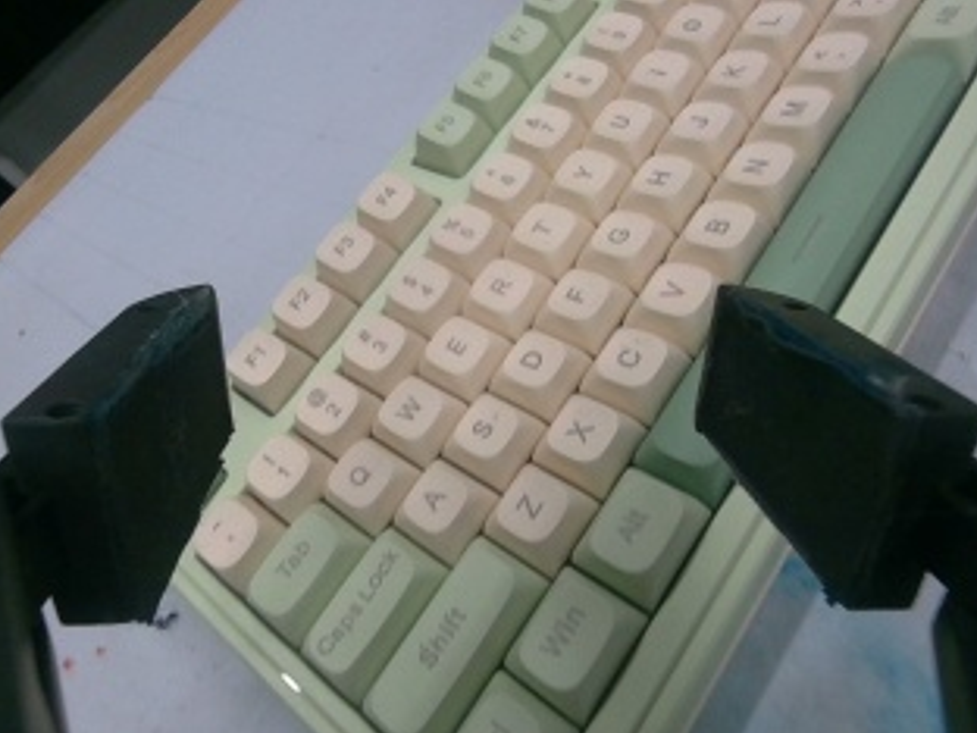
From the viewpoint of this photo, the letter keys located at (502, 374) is six inches away.
